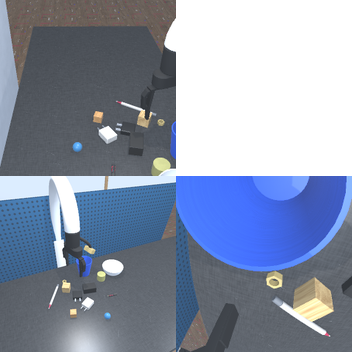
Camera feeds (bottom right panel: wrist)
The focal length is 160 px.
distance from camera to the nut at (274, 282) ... 8.2in
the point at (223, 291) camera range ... 9.9in
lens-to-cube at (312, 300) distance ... 6.6in
